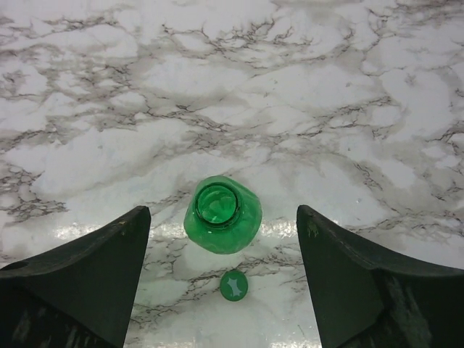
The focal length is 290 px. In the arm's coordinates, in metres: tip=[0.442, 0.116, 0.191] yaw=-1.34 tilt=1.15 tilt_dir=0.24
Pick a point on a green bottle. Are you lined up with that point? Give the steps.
Green bottle: pixel (225, 214)
Going straight down, the gripper lands at: (224, 217)
Offset right in the image ≈ 0.000 m
Offset up in the image ≈ 0.002 m
Image right, in the arm's axes = (cos(yaw), sin(yaw)) = (cos(-1.34), sin(-1.34)) = (0.229, -0.973)
Image up, in the arm's axes = (-sin(yaw), cos(yaw)) = (0.973, 0.229)
Move = offset right × image right + offset up × image up = 0.000 × (0.229, -0.973) + 0.002 × (0.973, 0.229) = (0.002, 0.000) m
Goal = tip + move = (0.442, 0.116) + (0.002, 0.000) = (0.444, 0.116) m
Distance to move = √(0.002² + 0.000²) = 0.002 m
Lined up (within 0.02 m)? 0.002 < 0.02, so yes
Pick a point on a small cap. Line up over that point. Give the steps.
Small cap: pixel (234, 283)
Going straight down, the gripper lands at: (224, 217)
Offset right in the image ≈ 0.002 m
Offset up in the image ≈ -0.049 m
Image right, in the arm's axes = (cos(yaw), sin(yaw)) = (cos(-1.34), sin(-1.34)) = (0.229, -0.973)
Image up, in the arm's axes = (-sin(yaw), cos(yaw)) = (0.973, 0.229)
Move = offset right × image right + offset up × image up = 0.002 × (0.229, -0.973) + (-0.049) × (0.973, 0.229) = (-0.047, -0.013) m
Goal = tip + move = (0.442, 0.116) + (-0.047, -0.013) = (0.395, 0.103) m
Distance to move = √((-0.047)² + (-0.013)²) = 0.049 m
Lined up to begin with (within 0.02 m)? 0.049 ≥ 0.02, so no
